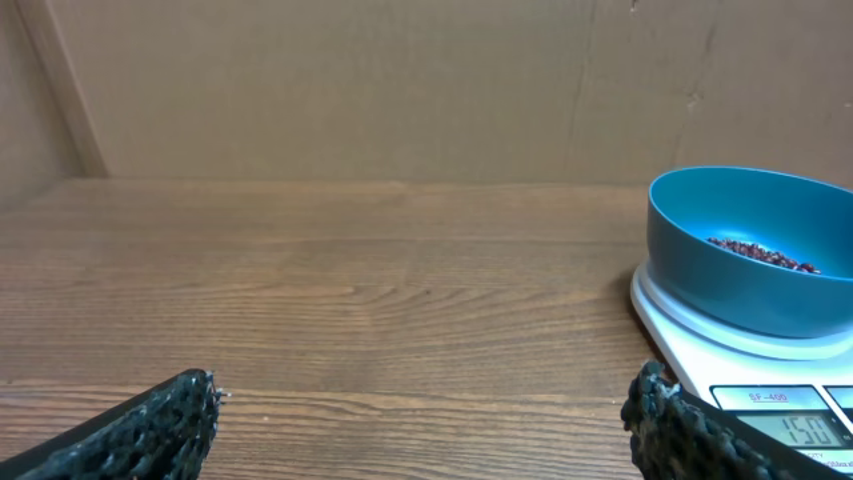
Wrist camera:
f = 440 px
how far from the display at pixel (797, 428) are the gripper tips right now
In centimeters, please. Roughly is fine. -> 28
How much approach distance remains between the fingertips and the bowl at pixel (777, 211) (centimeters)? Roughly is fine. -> 27
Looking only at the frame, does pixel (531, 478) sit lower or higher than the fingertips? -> lower
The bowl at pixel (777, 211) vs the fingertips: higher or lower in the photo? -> higher
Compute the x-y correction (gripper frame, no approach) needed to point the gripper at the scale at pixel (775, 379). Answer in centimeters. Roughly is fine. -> 23 right and 13 down
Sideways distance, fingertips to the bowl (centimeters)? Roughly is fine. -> 30 right
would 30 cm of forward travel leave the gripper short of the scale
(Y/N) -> N
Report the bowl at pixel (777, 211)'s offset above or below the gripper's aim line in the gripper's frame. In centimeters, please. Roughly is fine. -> 7 down
